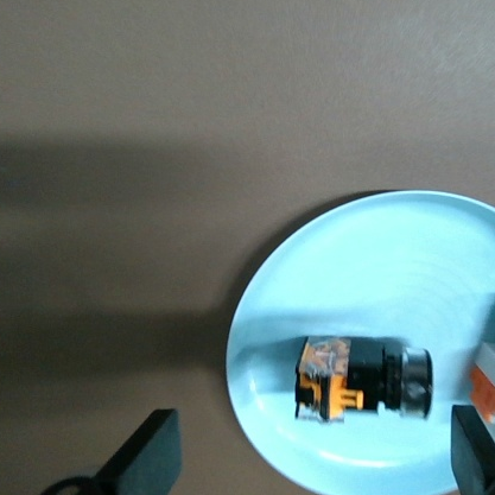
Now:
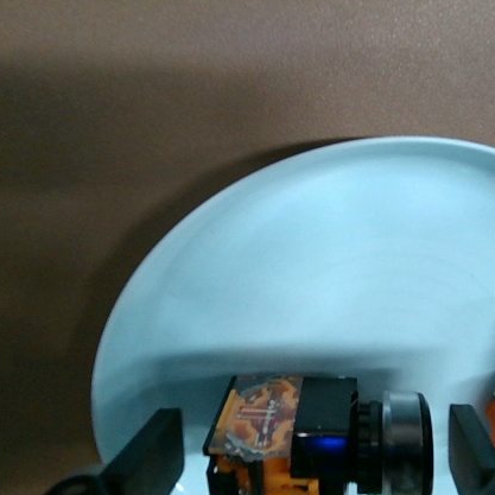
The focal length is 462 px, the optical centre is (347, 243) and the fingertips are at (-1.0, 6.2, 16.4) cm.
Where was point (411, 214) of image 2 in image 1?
[423, 237]
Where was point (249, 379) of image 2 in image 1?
[316, 338]
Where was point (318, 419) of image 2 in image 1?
[363, 358]
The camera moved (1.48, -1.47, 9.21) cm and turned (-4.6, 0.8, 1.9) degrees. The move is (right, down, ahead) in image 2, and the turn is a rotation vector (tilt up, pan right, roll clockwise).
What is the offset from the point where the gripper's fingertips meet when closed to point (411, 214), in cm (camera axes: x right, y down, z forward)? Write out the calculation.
Match in image 1: (423, 237)
Lens distortion: small
With the camera's turn undone = (423, 237) rotated by (4.6, -0.8, -1.9) degrees = (416, 197)
Disparity in y = 197 − 214 = -17 px
Pixels from centre = 197 − 243 = -46 px
Depth = (focal length × move down − pixels from centre × move ahead) / disparity = (462 × (-1.47) − (-46) × 9.21) / (-17) = (-679.14 − (-423.66)) / (-17) = -255.48 / (-17) = 15.0 cm
Right of the camera = (x − centre x) × depth / focal length = (411 − 347) × 15.0 / 462 = 2.1 cm
Down from the camera = (y − centre y) × depth / focal length = (214 − 243) × 15.0 / 462 = -0.9 cm
From the fingertips = (right, down, depth) − fingertips = (2.1, -0.9, 15.0) − (-1.0, 6.2, 16.4) = (3.1, -7.1, -1.4) cm
Between the fingers? no
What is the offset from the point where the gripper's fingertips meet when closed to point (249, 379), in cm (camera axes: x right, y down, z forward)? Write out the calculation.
Match in image 1: (316, 338)
Lens distortion: small
With the camera's turn undone = (316, 338) rotated by (4.6, -0.8, -1.9) degrees = (312, 301)
Disparity in y = 301 − 379 = -78 px
Pixels from centre = 301 − 243 = 58 px
Depth = (focal length × move down − pixels from centre × move ahead) / disparity = (462 × (-1.47) − 58 × 9.21) / (-78) = (-679.14 − 534.18) / (-78) = -1213.32 / (-78) = 15.6 cm
Right of the camera = (x − centre x) × depth / focal length = (249 − 347) × 15.6 / 462 = -3.3 cm
Down from the camera = (y − centre y) × depth / focal length = (379 − 243) × 15.6 / 462 = 4.6 cm
From the fingertips = (right, down, depth) − fingertips = (-3.3, 4.6, 15.6) − (-1.0, 6.2, 16.4) = (-2.3, -1.6, -0.8) cm
Between the fingers? maybe
